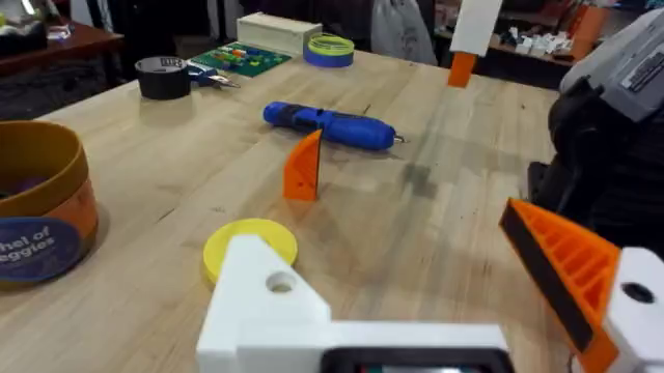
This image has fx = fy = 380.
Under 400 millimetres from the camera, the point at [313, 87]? No.
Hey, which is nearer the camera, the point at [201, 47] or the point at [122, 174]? The point at [122, 174].
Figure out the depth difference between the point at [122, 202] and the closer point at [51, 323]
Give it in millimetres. 125 millimetres.
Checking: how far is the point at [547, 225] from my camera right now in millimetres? 164 millimetres.
